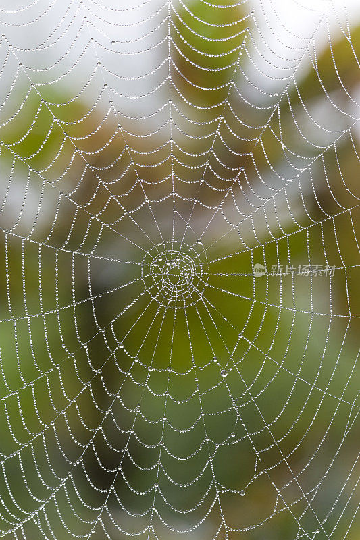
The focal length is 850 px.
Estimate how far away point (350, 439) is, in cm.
37.7
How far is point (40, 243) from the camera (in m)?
0.332
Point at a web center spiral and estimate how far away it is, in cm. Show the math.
Pixel: (175, 274)
Edges: (155, 246), (194, 303)
Size in pixels = √((194 − 155)² + (303 − 246)²) = 69 px
True size ≈ 3.1 cm
Depth = focal length × true size / size in pixels = 850 × 3.1 / 69 = 38.2 cm
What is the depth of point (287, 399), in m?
0.371
